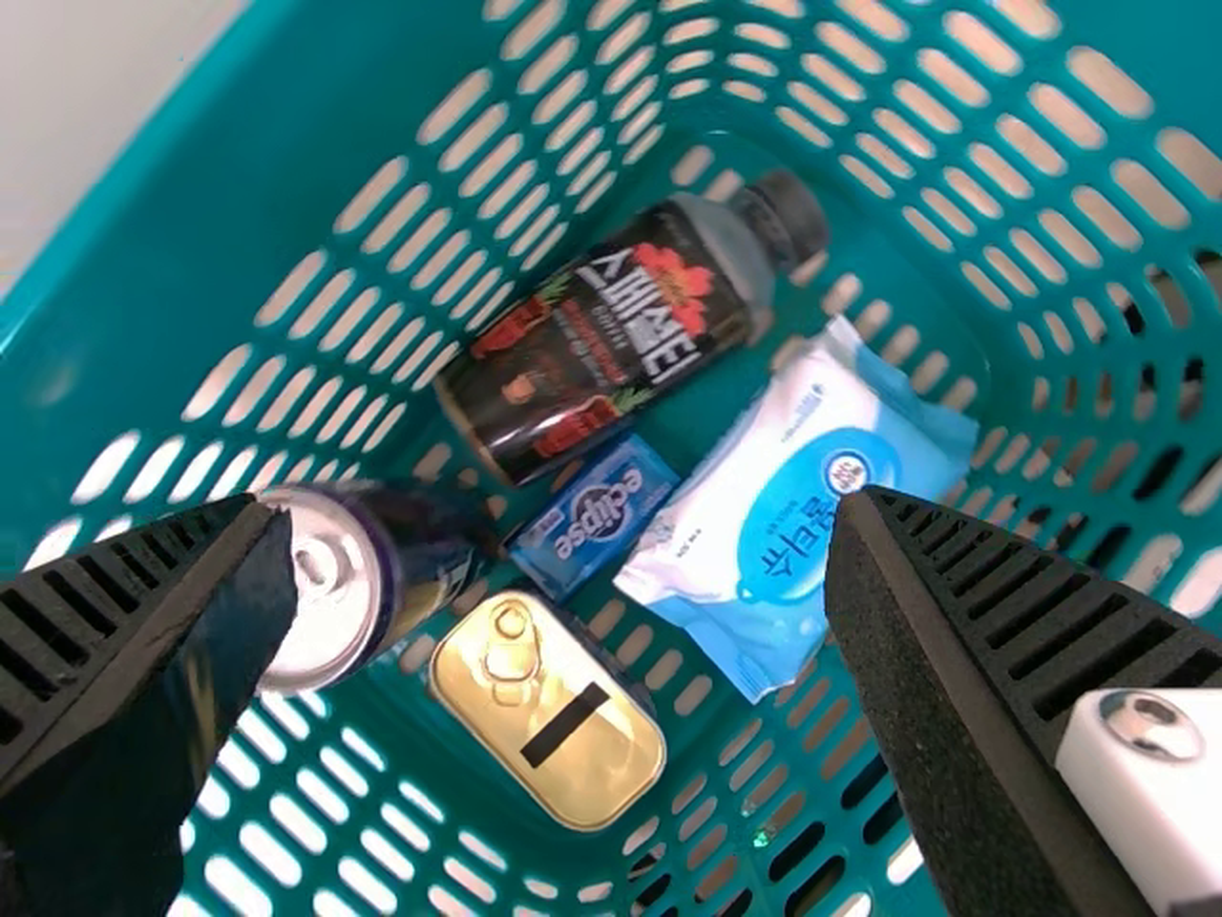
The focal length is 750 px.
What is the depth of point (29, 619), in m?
0.085
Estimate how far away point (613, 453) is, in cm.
32.3
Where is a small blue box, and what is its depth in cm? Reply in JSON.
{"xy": [604, 507], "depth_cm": 32.1}
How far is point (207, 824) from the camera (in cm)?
24.1
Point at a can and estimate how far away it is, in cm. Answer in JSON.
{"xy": [554, 715], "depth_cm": 29.7}
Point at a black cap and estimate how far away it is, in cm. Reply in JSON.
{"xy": [774, 205], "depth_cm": 28.5}
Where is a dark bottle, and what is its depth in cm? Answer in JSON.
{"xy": [638, 314], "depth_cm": 27.5}
